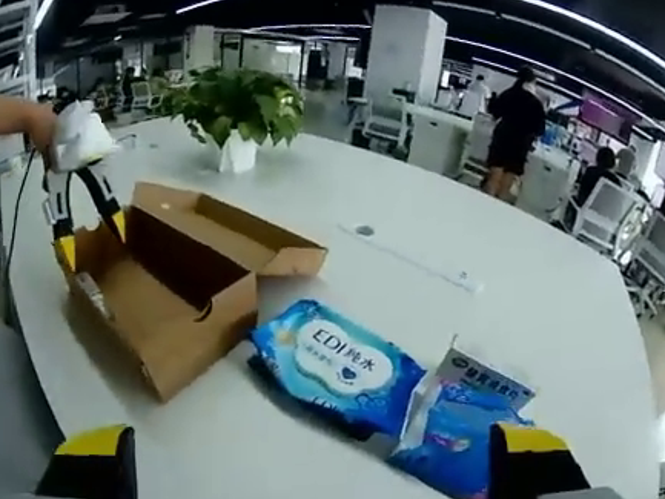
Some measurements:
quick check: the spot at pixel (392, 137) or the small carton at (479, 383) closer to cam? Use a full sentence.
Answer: Checking the spot at pixel (392, 137) against the small carton at (479, 383), the one with less depth is the small carton at (479, 383).
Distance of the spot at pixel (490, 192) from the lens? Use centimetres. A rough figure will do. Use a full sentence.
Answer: From where the picture was taken, the spot at pixel (490, 192) is about 261 cm away.
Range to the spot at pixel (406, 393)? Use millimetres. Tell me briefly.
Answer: The depth of the spot at pixel (406, 393) is 293 mm.
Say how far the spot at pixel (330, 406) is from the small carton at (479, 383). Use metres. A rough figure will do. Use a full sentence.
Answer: The spot at pixel (330, 406) and the small carton at (479, 383) are 0.17 m apart.
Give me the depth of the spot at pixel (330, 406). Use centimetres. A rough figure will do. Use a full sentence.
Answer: The spot at pixel (330, 406) is at a depth of 27 cm.
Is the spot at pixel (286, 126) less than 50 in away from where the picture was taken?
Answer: Yes
